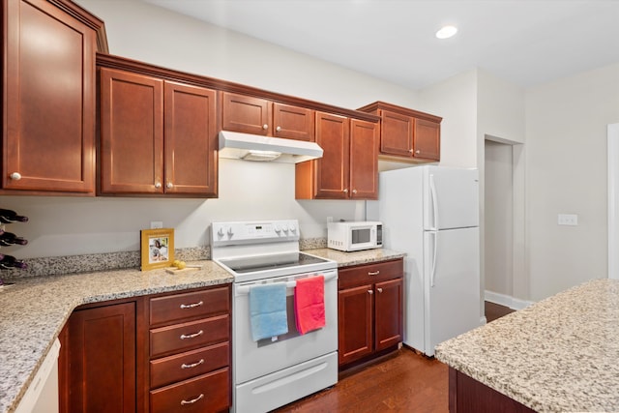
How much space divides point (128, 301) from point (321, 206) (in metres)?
1.88

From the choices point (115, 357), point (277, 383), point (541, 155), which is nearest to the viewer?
point (115, 357)

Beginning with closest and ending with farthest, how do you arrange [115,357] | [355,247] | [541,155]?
[115,357] < [355,247] < [541,155]

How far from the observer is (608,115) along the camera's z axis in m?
3.20

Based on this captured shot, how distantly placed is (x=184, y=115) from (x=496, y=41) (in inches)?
109

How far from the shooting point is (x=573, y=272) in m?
3.46

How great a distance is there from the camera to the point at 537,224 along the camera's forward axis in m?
3.75

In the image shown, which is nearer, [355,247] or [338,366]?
[338,366]

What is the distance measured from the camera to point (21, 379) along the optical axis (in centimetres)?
83

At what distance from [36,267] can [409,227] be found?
9.12ft

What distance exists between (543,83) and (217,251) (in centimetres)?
419

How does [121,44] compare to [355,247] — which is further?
[355,247]

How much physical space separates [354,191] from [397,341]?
1410 mm

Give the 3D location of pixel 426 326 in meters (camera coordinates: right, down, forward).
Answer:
(1.04, 1.07, 2.70)

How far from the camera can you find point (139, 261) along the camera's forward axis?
219 cm

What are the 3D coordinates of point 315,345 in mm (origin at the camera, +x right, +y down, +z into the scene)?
(45, 993, 2166)

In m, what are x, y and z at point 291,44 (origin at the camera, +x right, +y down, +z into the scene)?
(-0.16, -1.49, 2.79)

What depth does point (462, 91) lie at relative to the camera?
3.38m

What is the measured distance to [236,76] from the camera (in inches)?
103

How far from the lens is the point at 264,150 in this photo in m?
2.19

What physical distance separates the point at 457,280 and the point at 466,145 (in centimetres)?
146

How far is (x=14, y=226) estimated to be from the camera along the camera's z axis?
184cm
